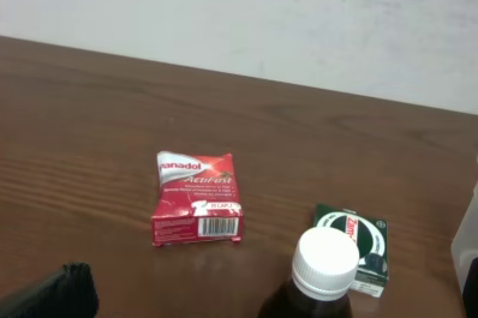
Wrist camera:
Looking down the gripper's axis, the fingertips are behind the bottle at column 306, row 317 by 60 mm.
Along the gripper's pointing direction, the green Zam-Buk box at column 368, row 231 lies ahead of the fingertips by 182 mm.
Relative to my fingers, the bottle at column 306, row 317 is on my right.
